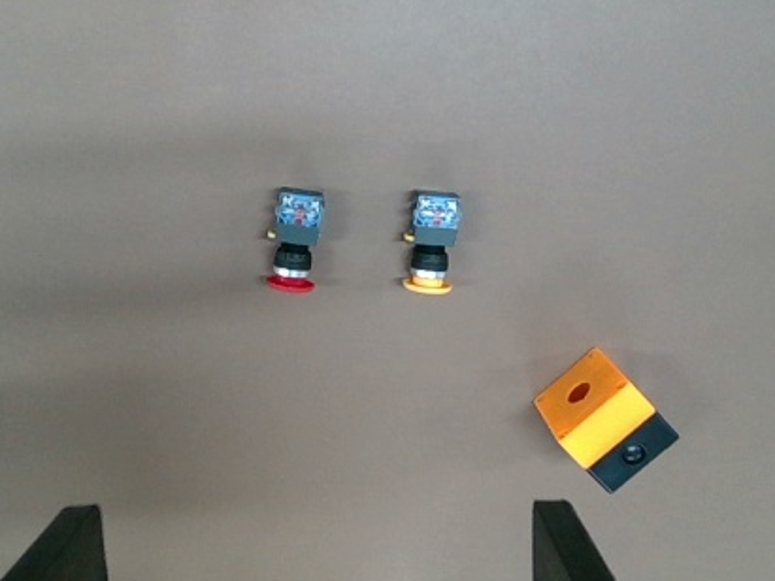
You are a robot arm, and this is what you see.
Input: In this picture, the red-capped button located at x=295, y=240 is left of the gripper or right?
Output: Left
Input: How much does the wrist need to advance for the fingertips to be even with the red-capped button located at x=295, y=240?
Output: About 39 centimetres
